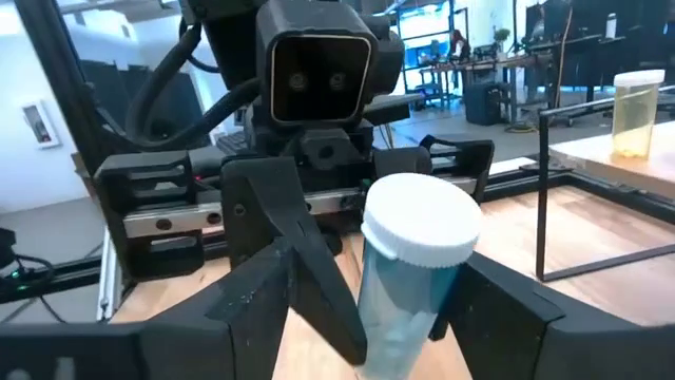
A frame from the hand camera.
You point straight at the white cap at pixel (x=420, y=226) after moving 0.3 in right and 0.9 in up.
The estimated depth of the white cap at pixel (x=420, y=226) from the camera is 2.9 in.
